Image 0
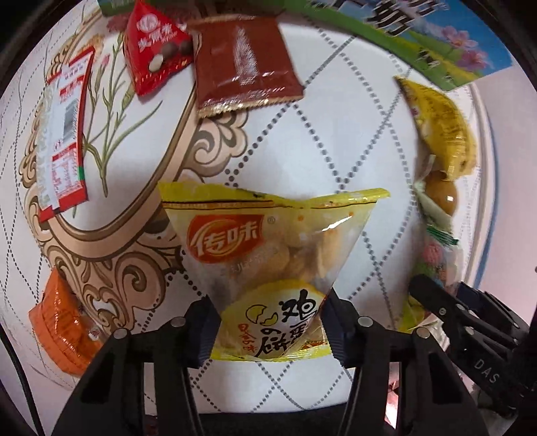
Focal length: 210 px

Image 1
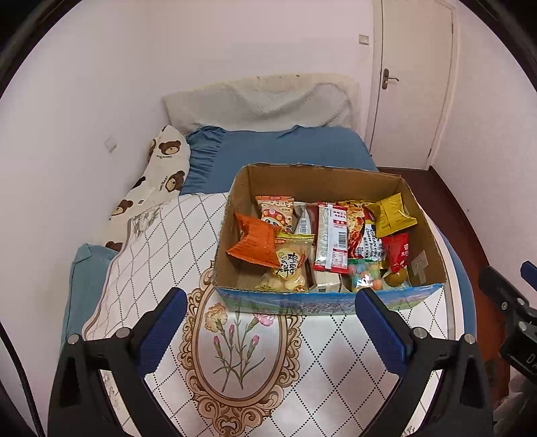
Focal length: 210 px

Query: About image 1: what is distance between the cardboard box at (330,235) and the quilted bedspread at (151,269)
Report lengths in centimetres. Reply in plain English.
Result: It comes to 37.4 cm.
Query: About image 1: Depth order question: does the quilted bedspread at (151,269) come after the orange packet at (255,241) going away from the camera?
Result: Yes.
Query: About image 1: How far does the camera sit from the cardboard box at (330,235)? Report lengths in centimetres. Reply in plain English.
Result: 34.7 cm or so.
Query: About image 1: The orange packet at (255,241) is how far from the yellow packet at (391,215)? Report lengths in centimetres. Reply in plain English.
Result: approx 24.7 cm
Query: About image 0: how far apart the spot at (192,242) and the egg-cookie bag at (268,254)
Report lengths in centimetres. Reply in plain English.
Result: Roughly 3.1 cm in a straight line.
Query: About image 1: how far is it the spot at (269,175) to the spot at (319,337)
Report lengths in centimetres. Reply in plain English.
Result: Somewhere around 30.7 cm.
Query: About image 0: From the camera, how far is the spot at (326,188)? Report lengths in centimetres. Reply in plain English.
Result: 10.4 cm.
